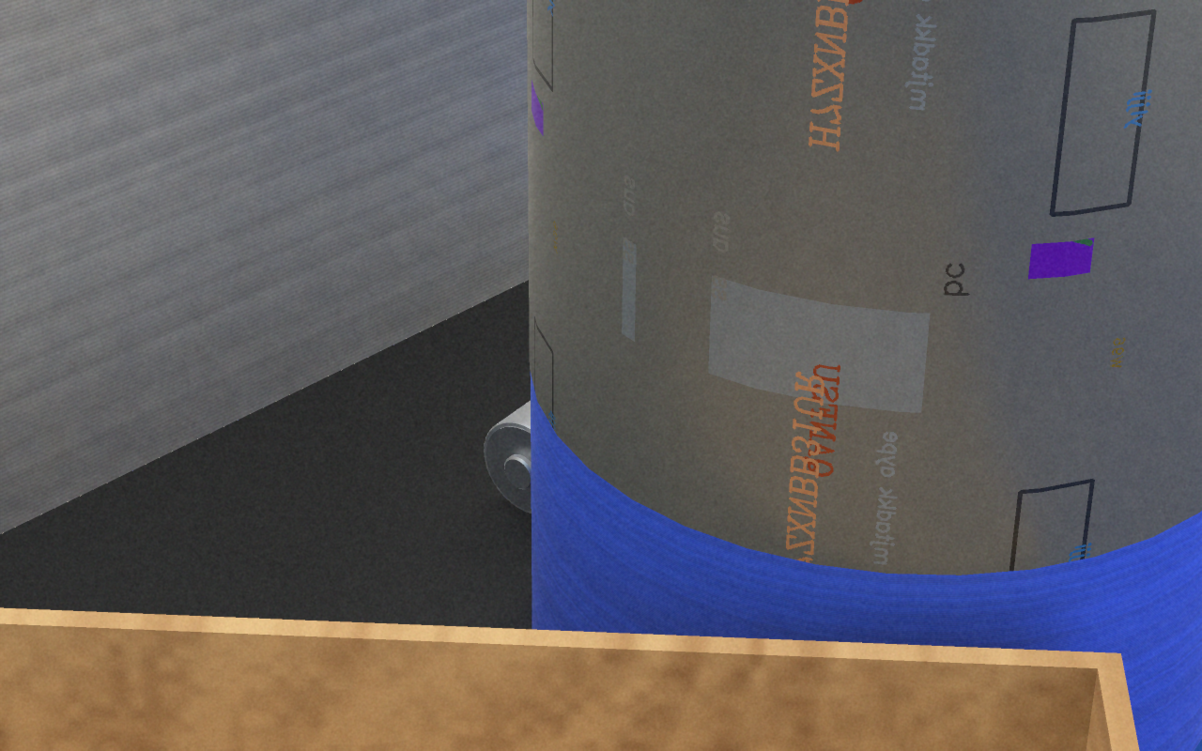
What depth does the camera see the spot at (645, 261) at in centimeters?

That's 26.7 centimetres.

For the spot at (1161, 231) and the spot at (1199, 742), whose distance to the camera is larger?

The spot at (1199, 742) is deeper.

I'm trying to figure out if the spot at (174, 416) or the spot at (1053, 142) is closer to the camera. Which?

Closer: the spot at (1053, 142)

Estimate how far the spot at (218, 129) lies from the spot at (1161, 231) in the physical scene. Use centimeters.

I'd say 14.2 centimetres.

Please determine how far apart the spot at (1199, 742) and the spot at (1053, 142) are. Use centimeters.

About 9.8 centimetres, straight-line.

